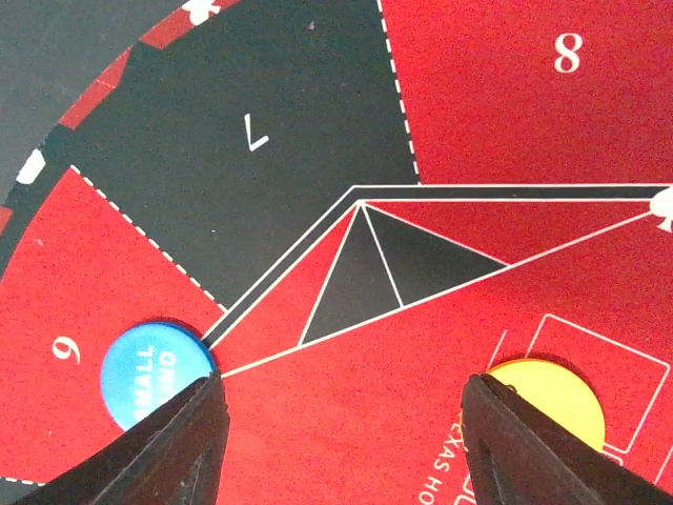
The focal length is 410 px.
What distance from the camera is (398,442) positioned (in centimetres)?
15.3

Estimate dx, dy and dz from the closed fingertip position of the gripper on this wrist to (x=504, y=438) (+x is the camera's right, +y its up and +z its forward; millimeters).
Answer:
(27, 1, -24)

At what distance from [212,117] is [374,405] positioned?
126 mm

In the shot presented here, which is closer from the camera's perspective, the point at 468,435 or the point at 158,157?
the point at 468,435

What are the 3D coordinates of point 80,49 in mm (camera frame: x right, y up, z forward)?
(-102, 82, 164)

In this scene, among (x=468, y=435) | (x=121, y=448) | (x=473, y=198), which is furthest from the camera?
(x=473, y=198)

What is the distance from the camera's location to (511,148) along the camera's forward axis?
0.14 meters

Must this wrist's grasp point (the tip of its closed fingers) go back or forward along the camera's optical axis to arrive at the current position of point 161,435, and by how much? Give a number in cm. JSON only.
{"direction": "back", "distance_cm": 3.1}

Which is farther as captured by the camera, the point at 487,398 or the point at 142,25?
the point at 142,25

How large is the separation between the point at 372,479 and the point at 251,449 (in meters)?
0.05

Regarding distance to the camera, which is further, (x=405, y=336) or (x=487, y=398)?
(x=405, y=336)

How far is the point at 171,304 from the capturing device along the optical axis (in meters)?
0.16

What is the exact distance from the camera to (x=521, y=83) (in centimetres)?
14.4

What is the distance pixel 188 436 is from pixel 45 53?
0.17 meters

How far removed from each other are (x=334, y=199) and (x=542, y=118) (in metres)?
0.08

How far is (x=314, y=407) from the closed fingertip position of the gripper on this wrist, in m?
0.07

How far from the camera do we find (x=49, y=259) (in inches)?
6.62

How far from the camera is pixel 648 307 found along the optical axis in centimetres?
14.1

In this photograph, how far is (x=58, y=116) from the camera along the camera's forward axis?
16.6 centimetres

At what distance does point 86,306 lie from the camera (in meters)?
0.17

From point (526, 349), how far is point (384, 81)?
0.11 m

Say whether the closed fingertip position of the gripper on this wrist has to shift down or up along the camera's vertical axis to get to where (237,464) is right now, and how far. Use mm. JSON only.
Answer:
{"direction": "down", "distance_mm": 50}

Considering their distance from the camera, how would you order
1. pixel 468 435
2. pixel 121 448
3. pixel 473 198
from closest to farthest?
pixel 121 448, pixel 468 435, pixel 473 198

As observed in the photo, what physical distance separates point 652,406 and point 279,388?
0.437ft

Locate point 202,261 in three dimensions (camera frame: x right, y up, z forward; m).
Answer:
(-0.051, -0.003, 0.160)

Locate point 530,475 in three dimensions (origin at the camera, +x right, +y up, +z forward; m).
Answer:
(0.030, -0.034, 0.062)

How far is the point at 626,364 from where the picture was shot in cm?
14.3
